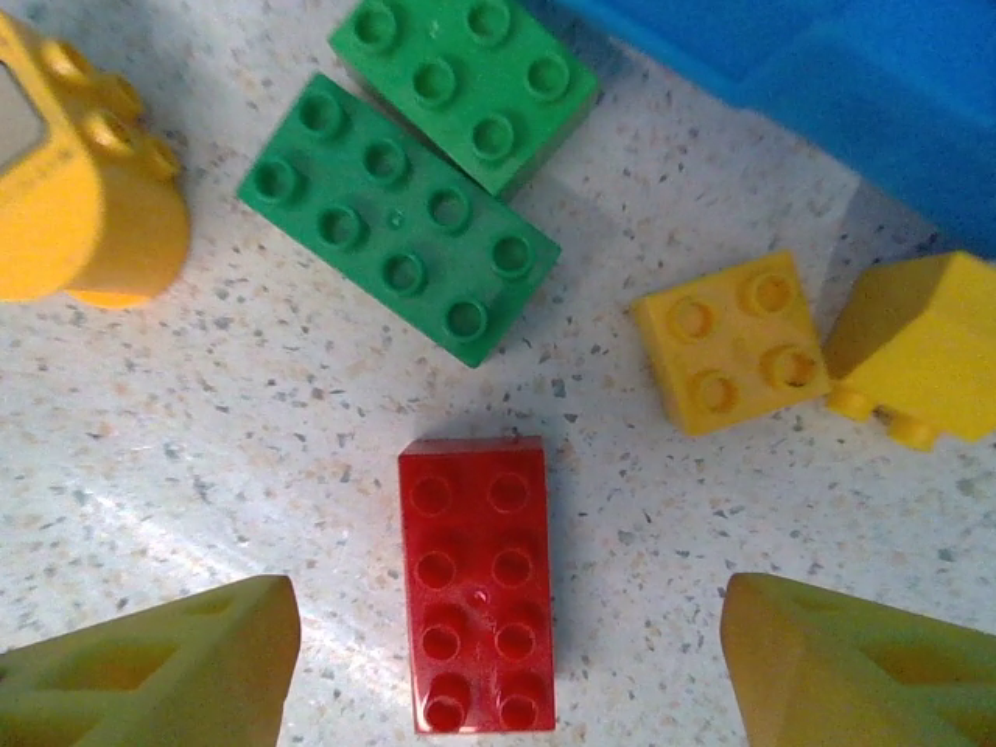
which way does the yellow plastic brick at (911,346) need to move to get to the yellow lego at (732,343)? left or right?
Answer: left
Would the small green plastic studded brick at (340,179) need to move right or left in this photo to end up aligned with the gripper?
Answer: right
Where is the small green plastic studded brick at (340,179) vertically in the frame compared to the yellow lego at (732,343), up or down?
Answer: up
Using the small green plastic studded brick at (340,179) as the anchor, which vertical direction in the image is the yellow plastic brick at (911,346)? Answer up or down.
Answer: down
